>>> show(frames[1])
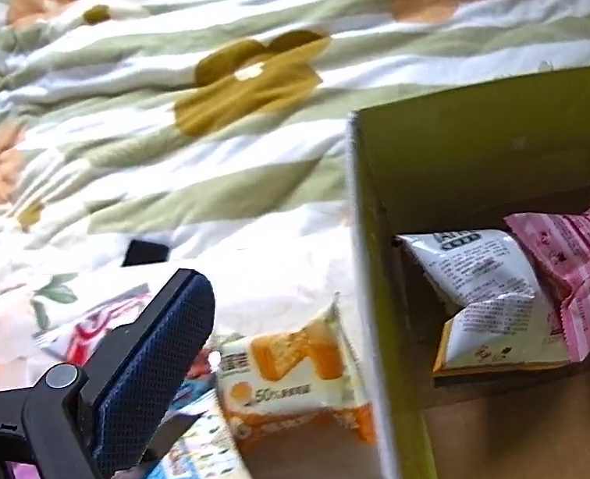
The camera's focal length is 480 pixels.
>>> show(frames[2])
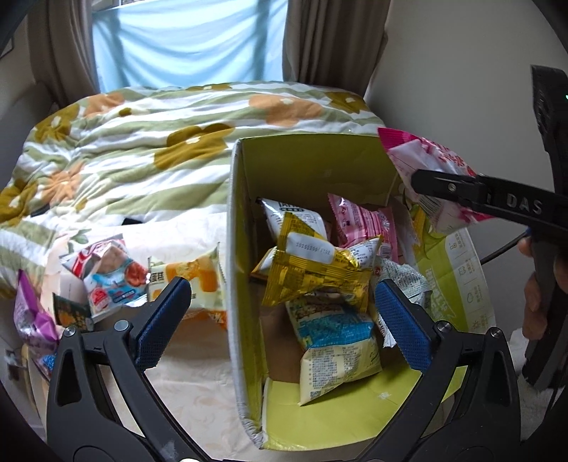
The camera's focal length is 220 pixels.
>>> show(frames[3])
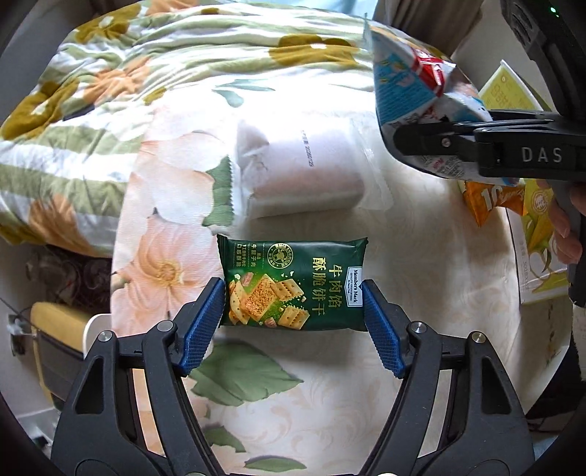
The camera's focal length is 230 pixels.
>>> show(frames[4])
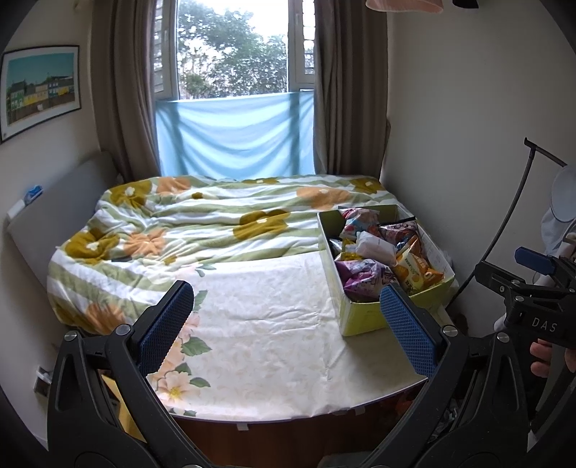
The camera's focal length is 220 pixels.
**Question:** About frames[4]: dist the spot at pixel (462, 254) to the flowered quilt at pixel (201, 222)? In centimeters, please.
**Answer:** It comes to 135.5 centimetres.

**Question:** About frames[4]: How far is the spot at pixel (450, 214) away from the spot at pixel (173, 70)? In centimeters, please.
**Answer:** Around 207.3 centimetres.

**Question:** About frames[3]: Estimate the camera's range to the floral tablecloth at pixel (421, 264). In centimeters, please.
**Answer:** Roughly 15.2 centimetres.

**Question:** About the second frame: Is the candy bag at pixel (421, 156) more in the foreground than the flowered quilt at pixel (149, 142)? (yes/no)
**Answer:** Yes.

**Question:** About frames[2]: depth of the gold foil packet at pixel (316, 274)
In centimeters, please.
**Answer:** I'd say 17.8 centimetres.

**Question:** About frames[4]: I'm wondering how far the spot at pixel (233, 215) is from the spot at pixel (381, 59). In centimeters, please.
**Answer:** 150.0 centimetres or so.

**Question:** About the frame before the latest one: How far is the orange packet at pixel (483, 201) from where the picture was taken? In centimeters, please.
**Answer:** Approximately 14.5 centimetres.

